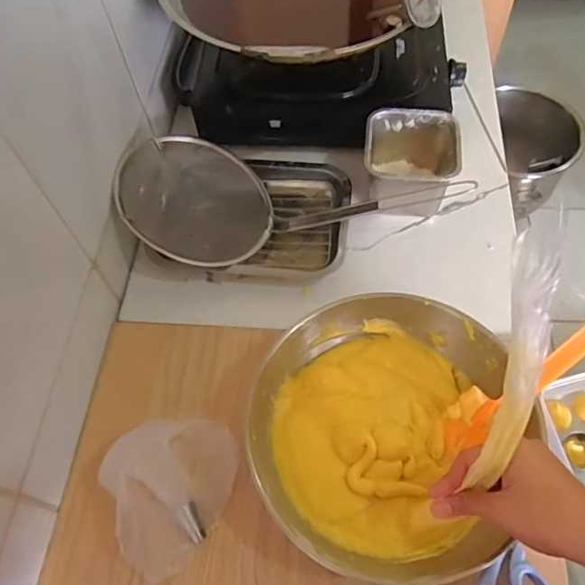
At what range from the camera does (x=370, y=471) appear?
47.2cm

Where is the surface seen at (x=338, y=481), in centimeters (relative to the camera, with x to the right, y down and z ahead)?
(4.3, 17.8, 47.1)

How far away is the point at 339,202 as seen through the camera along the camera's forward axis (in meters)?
0.687

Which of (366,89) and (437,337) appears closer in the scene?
(437,337)

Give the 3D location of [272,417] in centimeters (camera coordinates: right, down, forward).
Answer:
(-2.0, 12.5, 50.1)

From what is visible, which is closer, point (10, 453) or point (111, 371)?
point (10, 453)

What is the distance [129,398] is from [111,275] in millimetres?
150

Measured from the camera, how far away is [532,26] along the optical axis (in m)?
1.861

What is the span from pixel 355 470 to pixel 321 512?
49 millimetres

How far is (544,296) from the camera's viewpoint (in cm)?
29.1

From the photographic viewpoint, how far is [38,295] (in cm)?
47.7

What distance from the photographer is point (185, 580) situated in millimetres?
476

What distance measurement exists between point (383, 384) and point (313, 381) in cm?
7.2

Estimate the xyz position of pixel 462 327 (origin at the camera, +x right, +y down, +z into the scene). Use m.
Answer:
(0.171, 0.035, 0.506)

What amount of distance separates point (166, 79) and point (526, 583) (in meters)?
0.765

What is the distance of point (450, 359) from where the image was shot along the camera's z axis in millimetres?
537

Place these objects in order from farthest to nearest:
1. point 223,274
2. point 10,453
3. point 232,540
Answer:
1. point 223,274
2. point 232,540
3. point 10,453

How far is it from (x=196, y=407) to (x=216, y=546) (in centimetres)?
15.0

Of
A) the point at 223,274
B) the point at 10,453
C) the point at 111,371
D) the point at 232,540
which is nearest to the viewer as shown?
the point at 10,453

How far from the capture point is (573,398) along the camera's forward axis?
711 millimetres

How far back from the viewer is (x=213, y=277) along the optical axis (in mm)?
658

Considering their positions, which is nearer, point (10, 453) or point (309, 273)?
point (10, 453)

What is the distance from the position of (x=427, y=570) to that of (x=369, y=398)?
163mm
